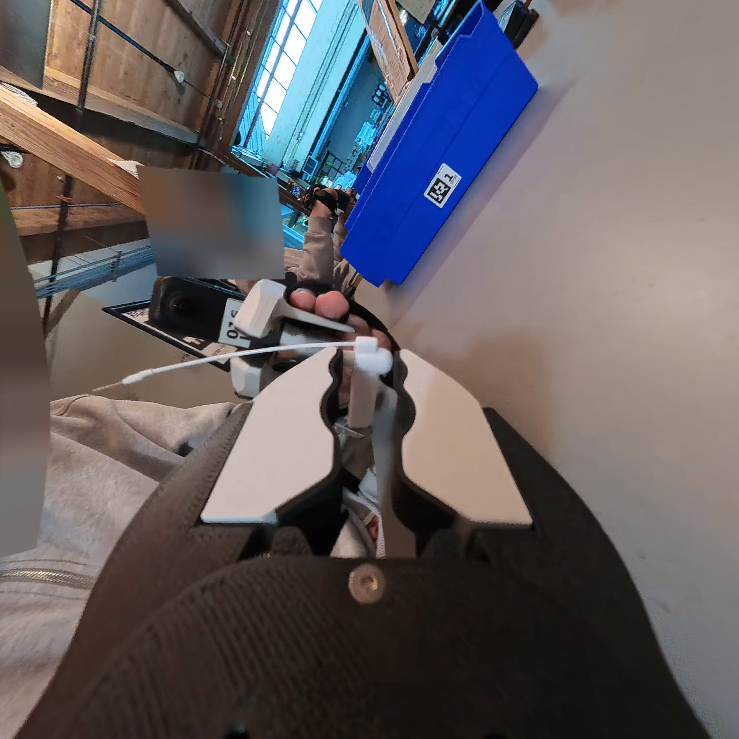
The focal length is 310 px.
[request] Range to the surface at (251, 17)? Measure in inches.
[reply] around 173.9 in
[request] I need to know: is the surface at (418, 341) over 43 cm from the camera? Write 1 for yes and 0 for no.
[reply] 0
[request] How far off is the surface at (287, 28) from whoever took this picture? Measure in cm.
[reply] around 486.9 cm
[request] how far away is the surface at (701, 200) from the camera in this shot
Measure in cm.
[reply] around 13.6 cm
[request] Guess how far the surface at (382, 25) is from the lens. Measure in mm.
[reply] around 960 mm
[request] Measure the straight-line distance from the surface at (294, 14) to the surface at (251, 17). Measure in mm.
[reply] around 799 mm
